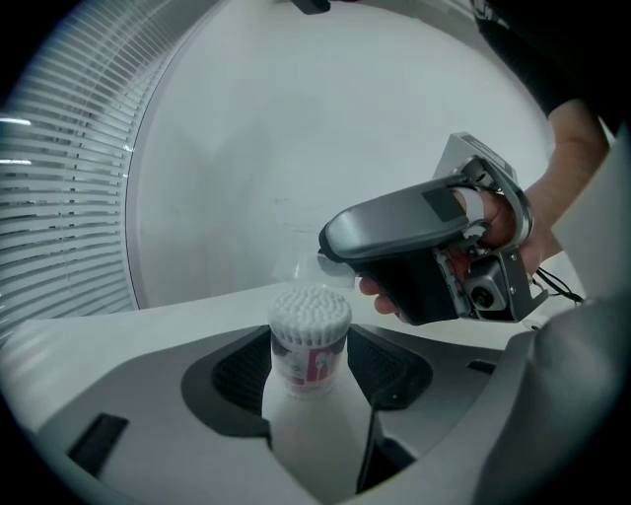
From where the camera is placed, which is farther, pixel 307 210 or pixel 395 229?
pixel 307 210

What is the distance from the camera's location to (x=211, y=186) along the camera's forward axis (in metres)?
0.505

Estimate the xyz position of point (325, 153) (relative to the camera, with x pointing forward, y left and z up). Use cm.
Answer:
(43.7, -3.8, 32.5)

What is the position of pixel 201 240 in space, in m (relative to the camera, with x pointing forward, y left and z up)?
(0.536, 0.472, 0.049)

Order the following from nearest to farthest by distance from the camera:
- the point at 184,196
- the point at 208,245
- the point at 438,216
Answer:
1. the point at 438,216
2. the point at 184,196
3. the point at 208,245

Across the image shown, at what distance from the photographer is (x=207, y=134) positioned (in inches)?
16.76

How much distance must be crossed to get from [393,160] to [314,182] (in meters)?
0.288

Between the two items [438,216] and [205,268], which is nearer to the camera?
[438,216]

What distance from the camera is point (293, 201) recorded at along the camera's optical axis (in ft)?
1.571

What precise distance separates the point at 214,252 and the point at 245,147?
430 millimetres

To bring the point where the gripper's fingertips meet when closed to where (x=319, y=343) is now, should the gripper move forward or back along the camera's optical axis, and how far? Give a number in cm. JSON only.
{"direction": "back", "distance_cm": 3.4}

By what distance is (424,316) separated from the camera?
93 mm

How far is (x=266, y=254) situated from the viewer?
52.6cm

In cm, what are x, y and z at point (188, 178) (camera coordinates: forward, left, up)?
(43.1, 47.7, 28.1)

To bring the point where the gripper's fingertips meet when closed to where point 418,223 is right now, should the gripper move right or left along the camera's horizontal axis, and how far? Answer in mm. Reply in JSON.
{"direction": "right", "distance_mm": 40}

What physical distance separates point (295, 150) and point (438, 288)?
0.535 m

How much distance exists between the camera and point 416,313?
94mm

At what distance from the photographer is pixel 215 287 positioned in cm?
58.3

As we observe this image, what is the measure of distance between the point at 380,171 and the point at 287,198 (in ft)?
1.065

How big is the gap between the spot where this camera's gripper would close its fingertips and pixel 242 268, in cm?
52.9

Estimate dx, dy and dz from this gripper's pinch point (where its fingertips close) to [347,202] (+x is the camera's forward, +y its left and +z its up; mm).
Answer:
(352, -99, 213)

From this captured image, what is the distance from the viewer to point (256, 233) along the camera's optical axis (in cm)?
51.5

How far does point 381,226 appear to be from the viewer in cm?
6.4

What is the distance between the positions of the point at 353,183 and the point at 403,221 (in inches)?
17.63

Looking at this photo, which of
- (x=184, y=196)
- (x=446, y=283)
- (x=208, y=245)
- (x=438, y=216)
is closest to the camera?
(x=438, y=216)

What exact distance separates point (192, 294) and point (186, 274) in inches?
3.85

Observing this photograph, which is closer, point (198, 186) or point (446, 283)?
point (446, 283)
